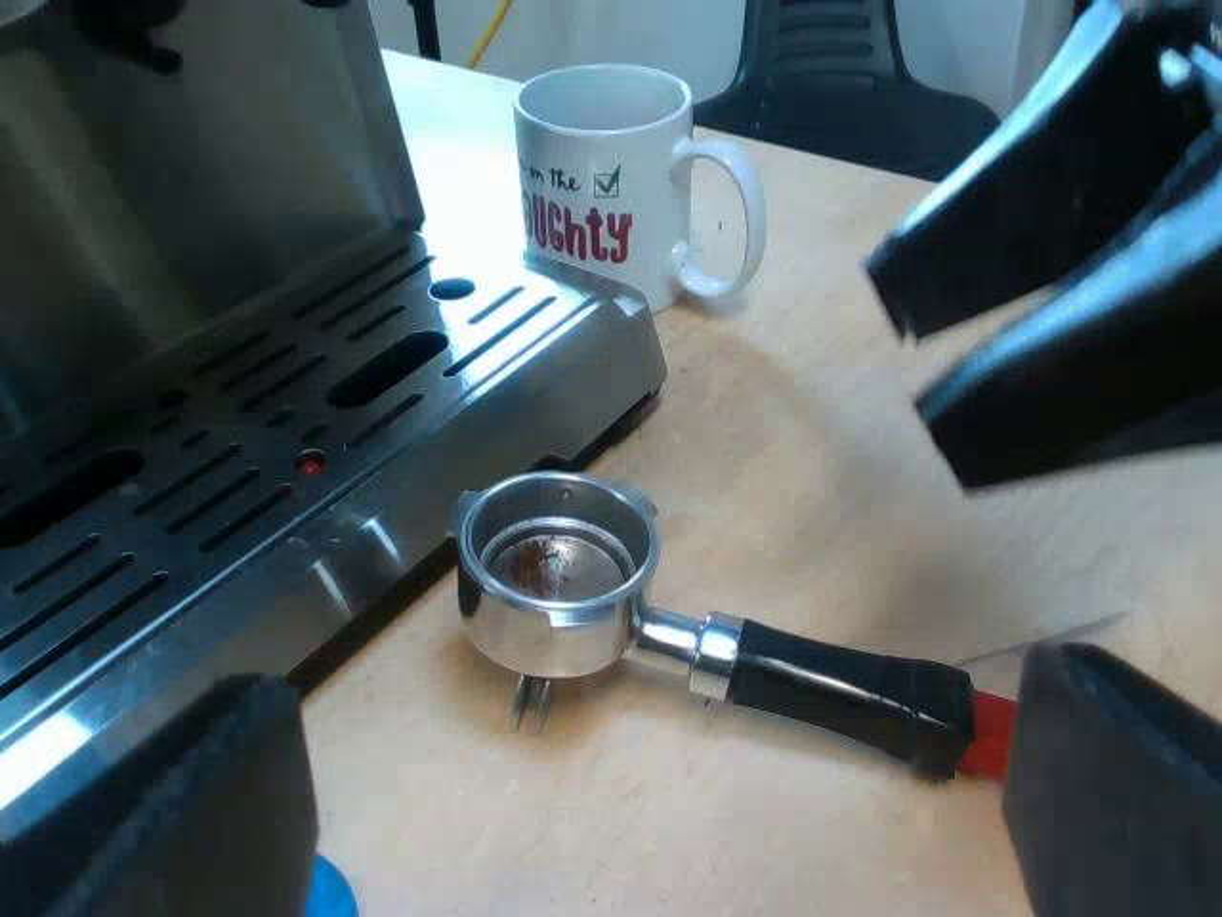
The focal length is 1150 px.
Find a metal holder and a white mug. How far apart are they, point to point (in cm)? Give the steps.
Metal holder: pixel (554, 572), depth ≈ 35.6 cm
White mug: pixel (608, 176), depth ≈ 50.4 cm
Difference across the image ≈ 16.2 cm
Depth difference = 50.4 - 35.6 = 14.8 cm
Distance = sqrt(difference across the image^2 + depth difference^2) = sqrt(16.2^2 + 14.8^2) = 21.9 cm
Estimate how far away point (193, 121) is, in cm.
41.1
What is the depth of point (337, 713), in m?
0.373
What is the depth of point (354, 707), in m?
0.374
